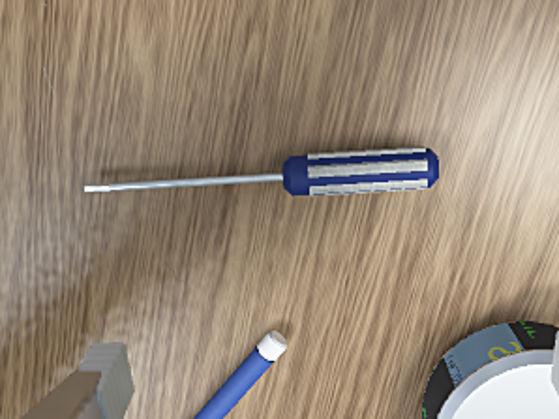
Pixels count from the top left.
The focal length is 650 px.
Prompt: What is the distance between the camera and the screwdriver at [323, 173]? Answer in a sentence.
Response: I'd estimate 9.9 in.

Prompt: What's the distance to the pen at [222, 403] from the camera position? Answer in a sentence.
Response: Its depth is about 11.3 in.

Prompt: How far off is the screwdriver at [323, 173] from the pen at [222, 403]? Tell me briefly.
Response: Roughly 4.5 in in a straight line.

